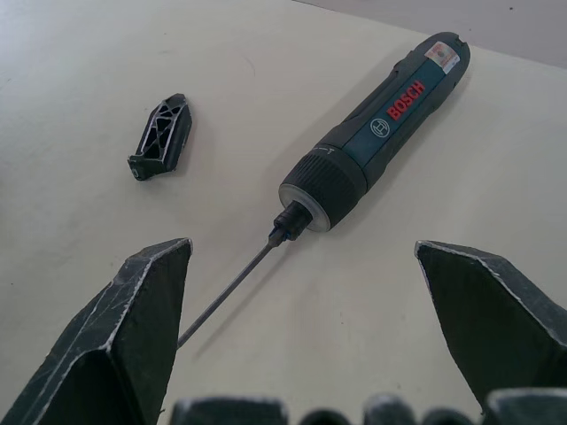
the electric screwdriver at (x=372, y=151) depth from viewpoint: 17.5 cm
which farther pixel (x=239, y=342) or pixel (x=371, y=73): pixel (x=371, y=73)
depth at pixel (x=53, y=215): 19.8 cm
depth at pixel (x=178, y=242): 9.3 cm
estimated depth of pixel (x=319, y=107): 22.5 cm
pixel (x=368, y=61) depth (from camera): 24.1 cm
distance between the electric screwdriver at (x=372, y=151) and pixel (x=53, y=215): 18.2 cm
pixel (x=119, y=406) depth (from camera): 6.0 cm
